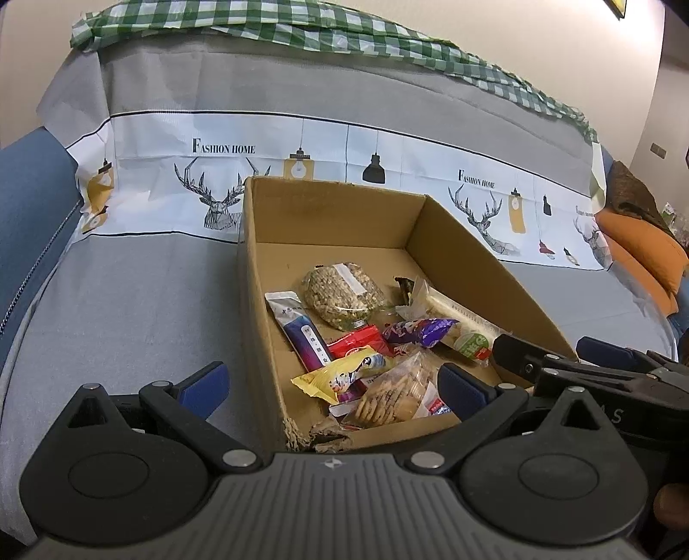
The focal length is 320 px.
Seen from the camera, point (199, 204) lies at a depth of 541 millimeters.
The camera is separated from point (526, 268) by 668 millimeters.
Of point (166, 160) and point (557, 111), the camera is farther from point (557, 111).
